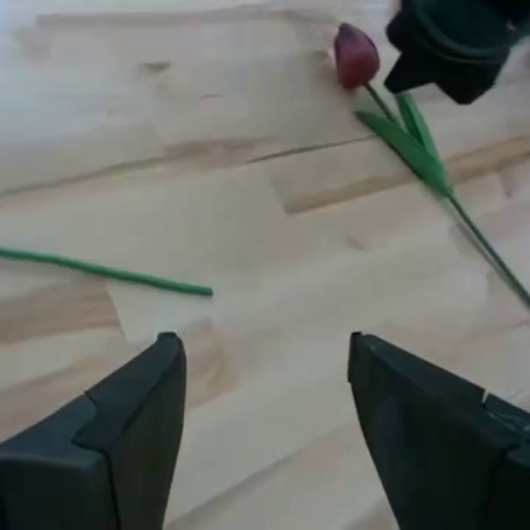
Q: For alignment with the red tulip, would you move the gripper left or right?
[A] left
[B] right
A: [B] right
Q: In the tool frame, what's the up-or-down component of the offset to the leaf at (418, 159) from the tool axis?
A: up by 0.8 cm
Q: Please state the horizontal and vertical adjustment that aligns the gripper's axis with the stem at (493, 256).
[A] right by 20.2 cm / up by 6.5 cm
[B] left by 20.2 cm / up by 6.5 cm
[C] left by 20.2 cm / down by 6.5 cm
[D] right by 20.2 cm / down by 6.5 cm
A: [D] right by 20.2 cm / down by 6.5 cm
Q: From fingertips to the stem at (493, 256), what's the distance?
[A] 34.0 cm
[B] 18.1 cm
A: [A] 34.0 cm
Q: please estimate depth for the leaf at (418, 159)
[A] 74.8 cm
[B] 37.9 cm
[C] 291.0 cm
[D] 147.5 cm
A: [B] 37.9 cm
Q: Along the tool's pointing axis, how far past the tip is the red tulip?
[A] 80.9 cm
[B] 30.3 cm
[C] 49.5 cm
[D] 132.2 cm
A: [B] 30.3 cm
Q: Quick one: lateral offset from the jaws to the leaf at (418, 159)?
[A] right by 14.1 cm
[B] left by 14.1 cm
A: [A] right by 14.1 cm
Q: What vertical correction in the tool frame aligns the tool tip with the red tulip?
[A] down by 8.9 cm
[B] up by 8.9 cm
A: [B] up by 8.9 cm
